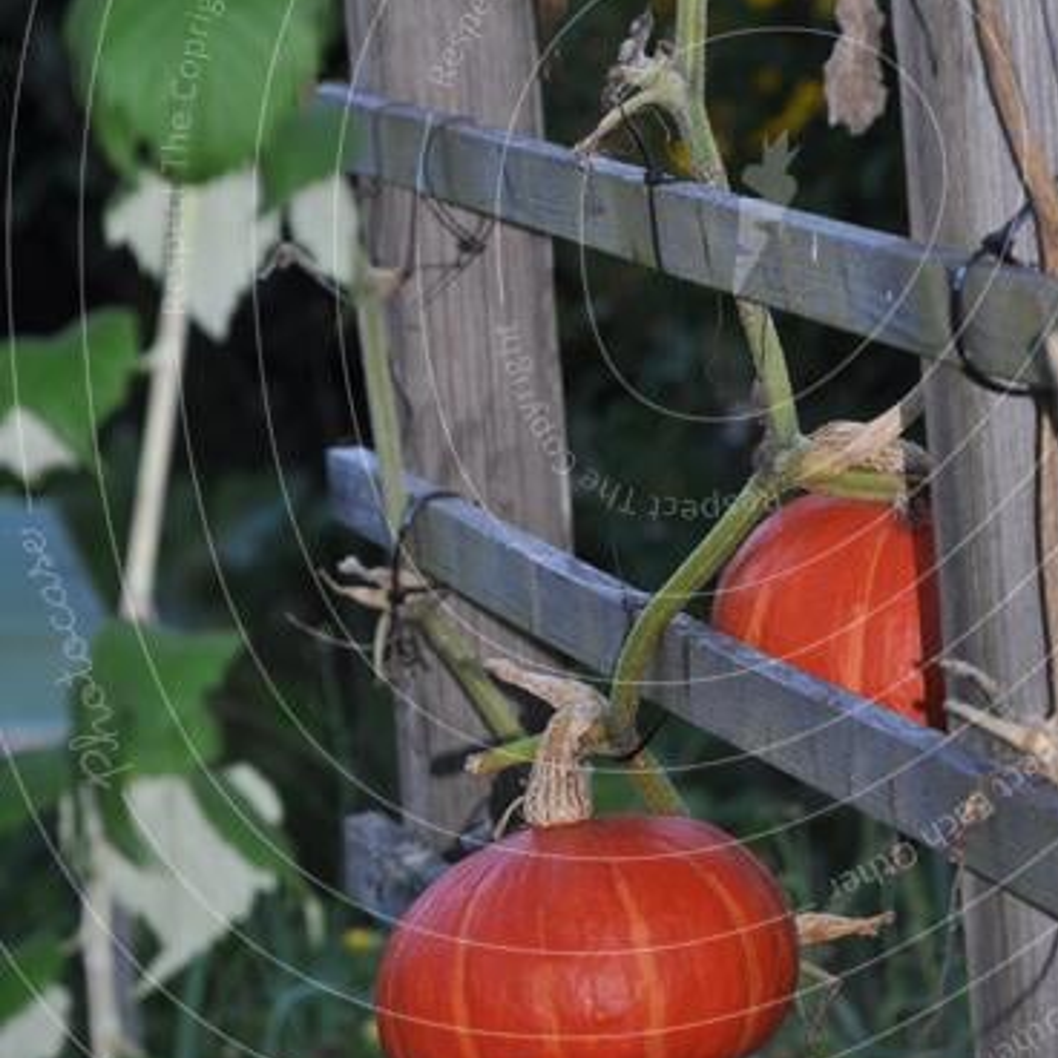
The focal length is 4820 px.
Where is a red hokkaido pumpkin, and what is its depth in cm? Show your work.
Pixel: (585, 967)
Edge pixels: (378, 1016), (792, 918)
Size in the image = sqrt((792 - 378)**2 + (1016 - 918)**2) = 425 px
Actual size ~ 17.6 cm
Distance from the camera = focal length * actual size / size in the image = 4820 * 17.6 / 425 = 199.6 cm
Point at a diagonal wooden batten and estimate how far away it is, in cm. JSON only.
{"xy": [872, 757], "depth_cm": 191.4}
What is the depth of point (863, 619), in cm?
200.3
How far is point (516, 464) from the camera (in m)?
2.392
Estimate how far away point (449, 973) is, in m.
2.005
